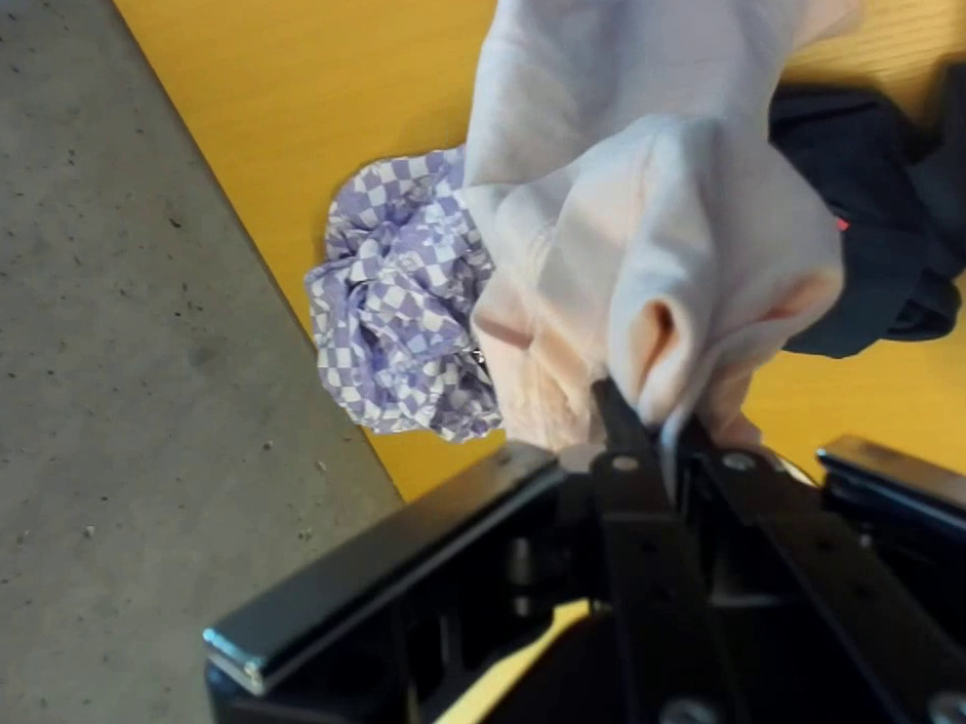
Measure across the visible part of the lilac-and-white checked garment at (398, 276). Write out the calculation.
True size ≈ 20.6 cm
Endpoints: (381, 160), (421, 428)
Apparent size = sqrt((421 - 381)^2 + (428 - 160)^2) = 271 px
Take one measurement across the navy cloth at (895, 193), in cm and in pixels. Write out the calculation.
True size ≈ 14.6 cm
Endpoints: (889, 99), (906, 339)
Apparent size = sqrt((906 - 889)^2 + (339 - 99)^2) = 241 px
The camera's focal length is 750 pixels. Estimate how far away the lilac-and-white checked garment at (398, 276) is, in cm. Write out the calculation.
Distance from the camera = focal length * true size / apparent size = 750 * 20.6 / 271 = 57.0 cm
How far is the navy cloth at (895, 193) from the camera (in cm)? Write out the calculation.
Distance from the camera = focal length * true size / apparent size = 750 * 14.6 / 241 = 45.4 cm
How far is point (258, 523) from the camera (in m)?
0.650
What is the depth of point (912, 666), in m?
0.074
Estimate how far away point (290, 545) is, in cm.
68.6
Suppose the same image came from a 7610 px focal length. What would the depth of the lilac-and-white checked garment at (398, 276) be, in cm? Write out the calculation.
Distance from the camera = focal length * true size / apparent size = 7610 * 20.6 / 271 = 578.5 cm
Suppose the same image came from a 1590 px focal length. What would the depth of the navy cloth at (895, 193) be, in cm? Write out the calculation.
Distance from the camera = focal length * true size / apparent size = 1590 * 14.6 / 241 = 96.3 cm
